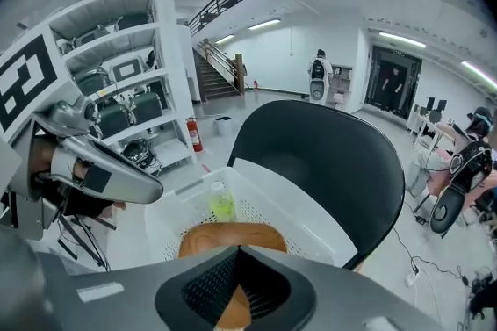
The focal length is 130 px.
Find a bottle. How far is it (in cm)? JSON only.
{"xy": [220, 203], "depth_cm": 31.1}
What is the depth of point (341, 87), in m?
2.340
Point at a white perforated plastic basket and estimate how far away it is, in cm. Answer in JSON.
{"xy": [180, 211], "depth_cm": 34.7}
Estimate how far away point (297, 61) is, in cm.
293.9
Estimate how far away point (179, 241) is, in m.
0.383
